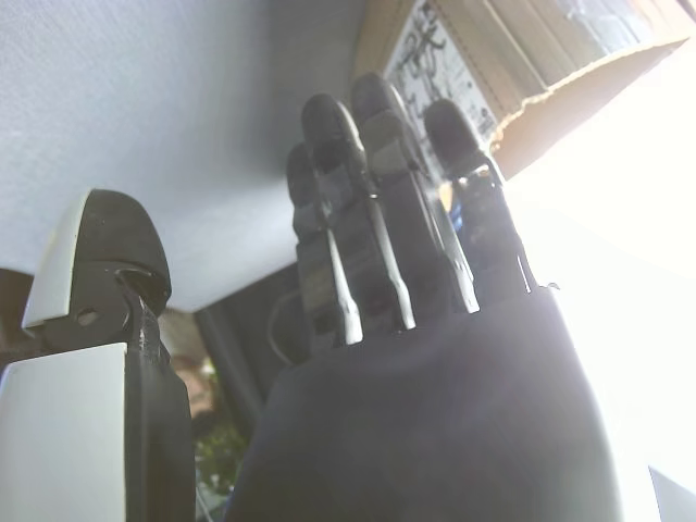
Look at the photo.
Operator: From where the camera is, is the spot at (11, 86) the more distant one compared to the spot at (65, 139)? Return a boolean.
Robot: false
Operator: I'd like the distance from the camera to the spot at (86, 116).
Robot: 20.9 cm
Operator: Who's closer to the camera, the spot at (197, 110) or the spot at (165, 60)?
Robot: the spot at (165, 60)
